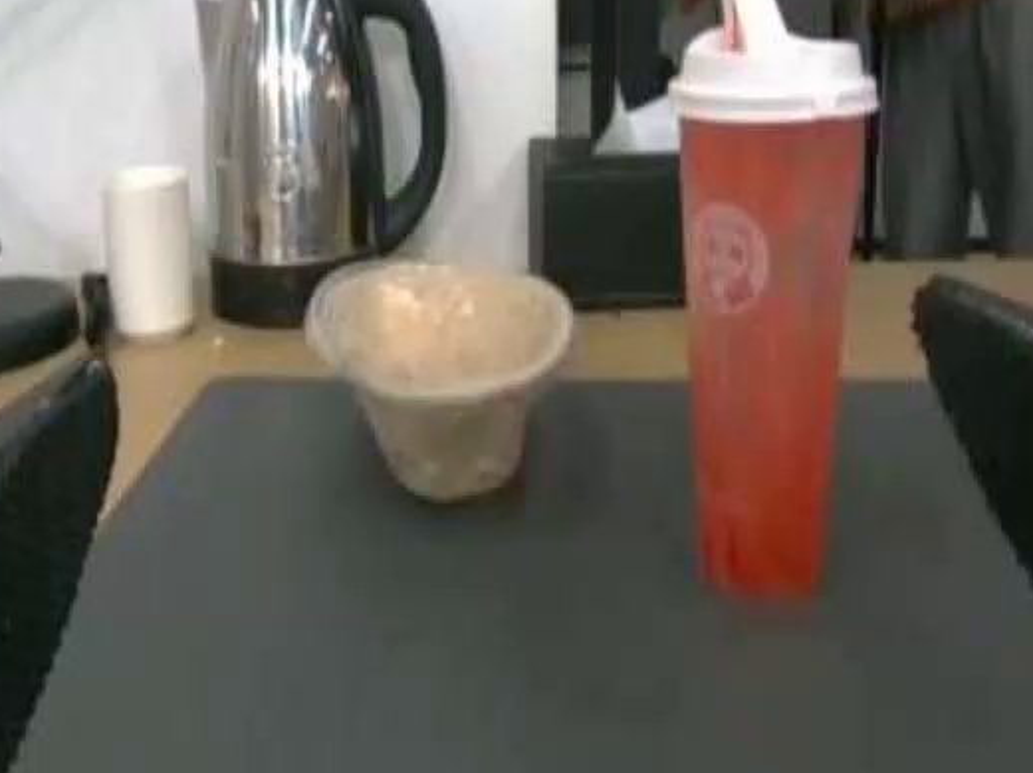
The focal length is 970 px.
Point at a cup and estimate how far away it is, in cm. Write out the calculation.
Location: (143, 203)
Opposite edges: (106, 253), (191, 251)
Apparent span = √((191 − 106)² + (253 − 251)²) = 85 px
True span ≈ 6.6 cm
Distance from the camera = focal length × true span / apparent span = 970 × 6.6 / 85 = 75.3 cm
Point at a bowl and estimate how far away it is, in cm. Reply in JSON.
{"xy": [407, 326], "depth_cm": 64.4}
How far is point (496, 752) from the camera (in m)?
0.365
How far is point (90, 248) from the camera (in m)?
0.980
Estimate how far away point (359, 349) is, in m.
0.594
